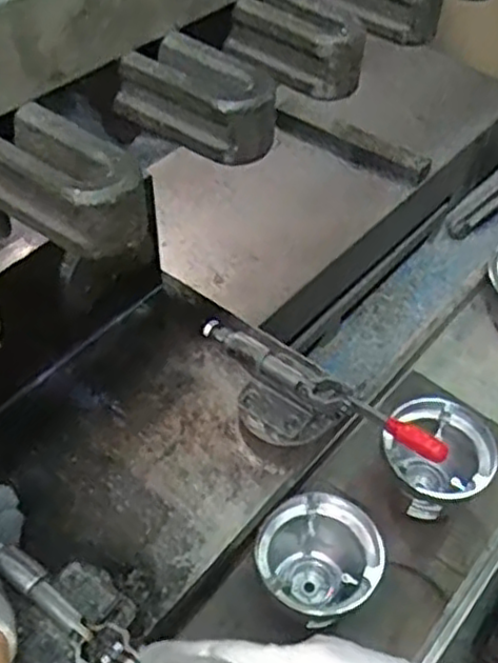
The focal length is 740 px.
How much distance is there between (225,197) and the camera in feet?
2.630

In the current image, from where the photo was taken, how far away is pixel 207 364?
1.927 feet

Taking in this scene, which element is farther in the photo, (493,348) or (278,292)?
(493,348)

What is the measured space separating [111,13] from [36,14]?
3.2cm

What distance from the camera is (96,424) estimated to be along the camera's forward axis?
550 millimetres

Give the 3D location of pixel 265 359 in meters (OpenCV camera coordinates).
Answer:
(0.012, 0.019, 0.508)

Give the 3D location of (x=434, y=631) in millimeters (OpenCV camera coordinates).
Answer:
(151, 245, 588)

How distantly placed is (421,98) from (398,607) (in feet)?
2.084

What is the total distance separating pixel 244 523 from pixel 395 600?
6.94 inches

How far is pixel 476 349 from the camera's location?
2.587 ft

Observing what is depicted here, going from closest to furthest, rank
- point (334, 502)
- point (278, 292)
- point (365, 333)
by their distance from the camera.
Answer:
point (334, 502)
point (278, 292)
point (365, 333)

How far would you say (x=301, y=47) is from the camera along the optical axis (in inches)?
12.37

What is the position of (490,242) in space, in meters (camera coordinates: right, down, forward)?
(0.329, -0.121, 1.008)

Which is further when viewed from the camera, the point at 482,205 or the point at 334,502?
the point at 482,205

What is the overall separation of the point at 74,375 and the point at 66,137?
34.3 cm

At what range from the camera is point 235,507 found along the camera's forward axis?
1.674 ft

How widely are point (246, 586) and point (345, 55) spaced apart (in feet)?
1.408

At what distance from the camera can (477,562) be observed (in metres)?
0.621

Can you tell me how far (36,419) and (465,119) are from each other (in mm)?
692

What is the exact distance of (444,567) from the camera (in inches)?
24.22

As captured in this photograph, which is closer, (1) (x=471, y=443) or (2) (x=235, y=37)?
(2) (x=235, y=37)

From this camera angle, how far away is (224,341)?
1.697 feet

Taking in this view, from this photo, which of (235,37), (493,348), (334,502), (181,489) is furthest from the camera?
(493,348)
